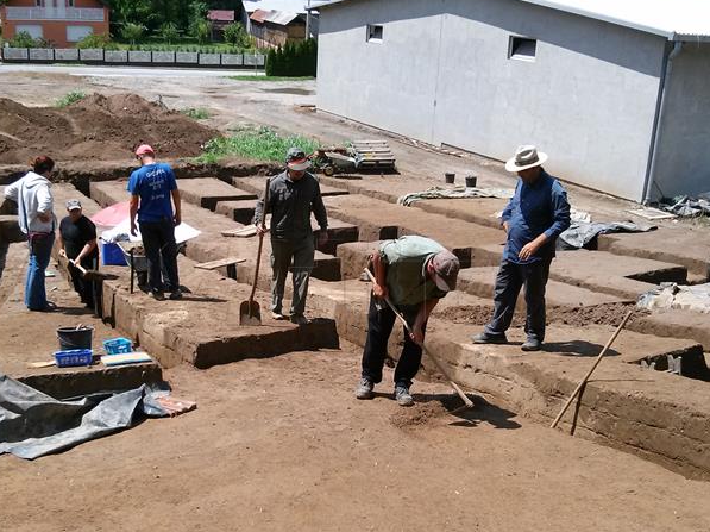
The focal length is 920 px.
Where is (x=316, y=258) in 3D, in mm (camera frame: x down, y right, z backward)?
(-88, -472, -11337)

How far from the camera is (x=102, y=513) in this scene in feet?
17.6

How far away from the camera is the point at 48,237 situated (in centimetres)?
932

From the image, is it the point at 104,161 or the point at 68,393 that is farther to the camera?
the point at 104,161

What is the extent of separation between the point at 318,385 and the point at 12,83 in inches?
1217

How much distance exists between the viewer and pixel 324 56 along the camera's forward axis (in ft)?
97.5

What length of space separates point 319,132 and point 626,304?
1806cm

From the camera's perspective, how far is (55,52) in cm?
4810

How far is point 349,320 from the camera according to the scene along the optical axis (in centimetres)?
938

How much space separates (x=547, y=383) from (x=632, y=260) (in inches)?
193

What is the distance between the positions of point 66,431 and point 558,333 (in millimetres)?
4348

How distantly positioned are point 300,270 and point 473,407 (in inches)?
85.8

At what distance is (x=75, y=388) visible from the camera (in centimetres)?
723

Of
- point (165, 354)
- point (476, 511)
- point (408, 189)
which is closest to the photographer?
point (476, 511)

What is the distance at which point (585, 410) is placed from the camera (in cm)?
699

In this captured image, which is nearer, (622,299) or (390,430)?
(390,430)

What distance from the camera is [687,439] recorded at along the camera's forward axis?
6.43m

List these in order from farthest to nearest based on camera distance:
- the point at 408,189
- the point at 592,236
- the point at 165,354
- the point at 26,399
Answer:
the point at 408,189 > the point at 592,236 > the point at 165,354 > the point at 26,399

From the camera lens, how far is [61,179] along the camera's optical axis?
55.9ft

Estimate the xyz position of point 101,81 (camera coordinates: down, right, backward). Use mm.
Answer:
(-7501, -10305, -37035)

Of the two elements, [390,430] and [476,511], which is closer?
[476,511]

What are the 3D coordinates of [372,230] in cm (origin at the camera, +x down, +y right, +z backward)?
(-52, 26, -1356)

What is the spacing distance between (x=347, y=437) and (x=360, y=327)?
107 inches
